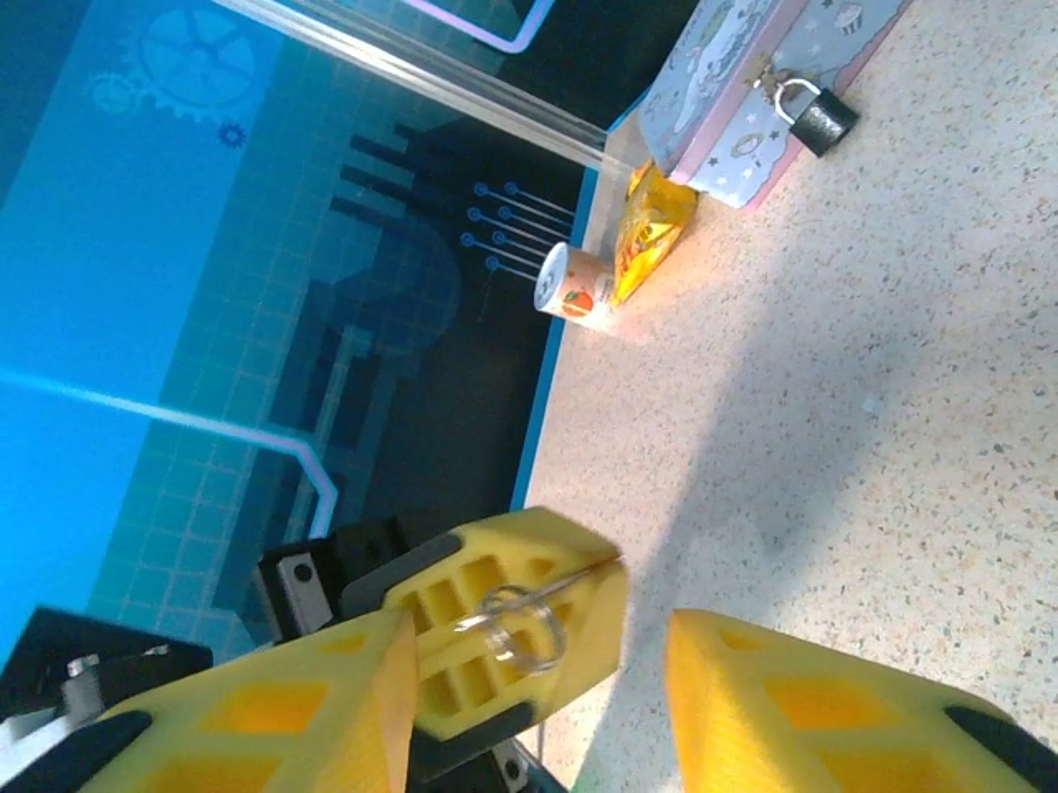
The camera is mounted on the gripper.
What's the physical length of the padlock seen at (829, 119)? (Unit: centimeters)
About 5.3 centimeters.

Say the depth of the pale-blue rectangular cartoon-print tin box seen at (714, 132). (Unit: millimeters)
About 434 millimeters.

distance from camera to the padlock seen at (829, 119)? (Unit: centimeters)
About 40.2 centimeters.

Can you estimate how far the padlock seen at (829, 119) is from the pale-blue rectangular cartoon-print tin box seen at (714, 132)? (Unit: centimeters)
About 7.1 centimeters.

